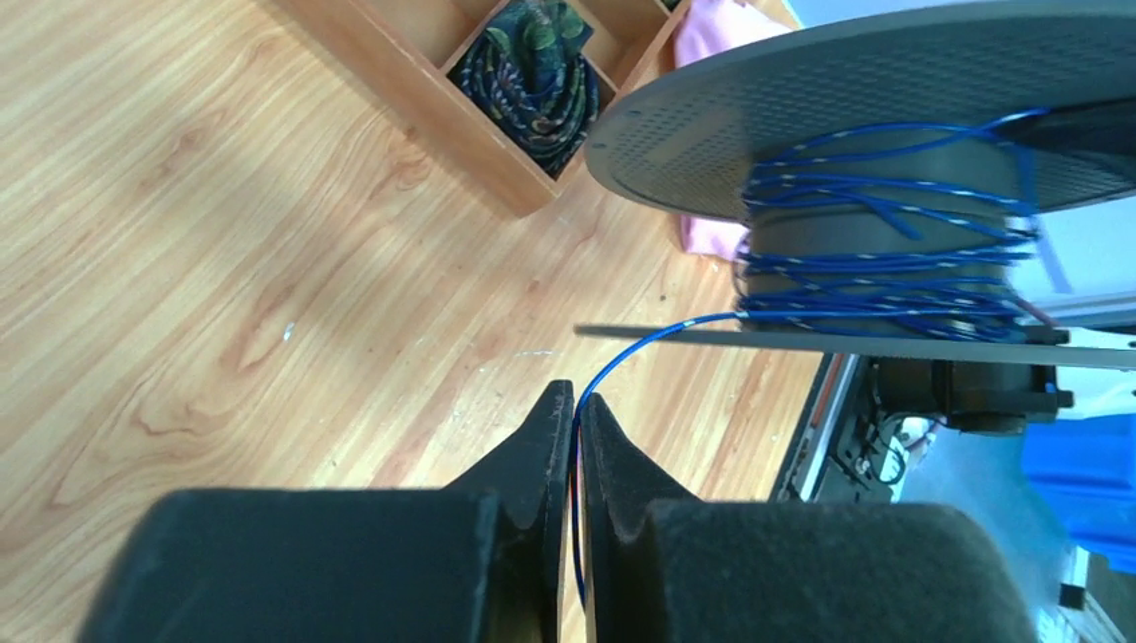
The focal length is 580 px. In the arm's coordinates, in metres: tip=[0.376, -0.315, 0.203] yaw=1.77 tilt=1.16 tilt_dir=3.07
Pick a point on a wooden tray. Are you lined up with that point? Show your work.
Wooden tray: pixel (399, 40)
Where the gripper would land if lowered vertically: (394, 421)
Gap right in the picture: about -0.027 m
Gap up in the picture: about 0.184 m
Picture right, in the arm's axes = (cos(yaw), sin(yaw)) = (cos(1.77), sin(1.77)) = (-0.198, 0.980)
Picture up, in the arm's axes = (-sin(yaw), cos(yaw)) = (-0.980, -0.198)
Move = gap right * picture right + gap up * picture up = -0.027 * (-0.198, 0.980) + 0.184 * (-0.980, -0.198) = (-0.175, -0.063) m
Goal = tip + move = (0.376, -0.315) + (-0.175, -0.063) = (0.201, -0.378) m
Distance to move = sqrt((-0.175)^2 + (-0.063)^2) = 0.186 m
Lined up (within 0.02 m)? 0.186 >= 0.02, so no
